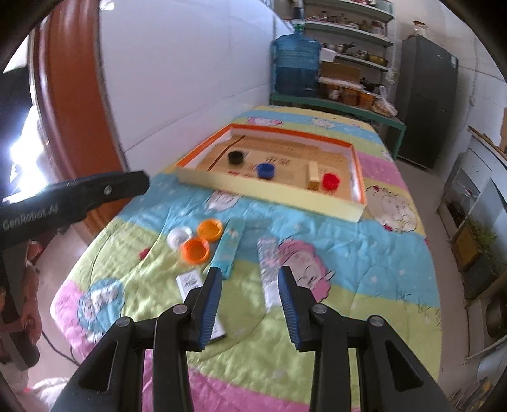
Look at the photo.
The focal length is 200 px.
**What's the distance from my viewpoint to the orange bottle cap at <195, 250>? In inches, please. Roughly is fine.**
8 in

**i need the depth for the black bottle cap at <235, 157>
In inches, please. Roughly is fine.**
14 in

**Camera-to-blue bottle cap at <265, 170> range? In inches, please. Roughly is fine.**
13 in

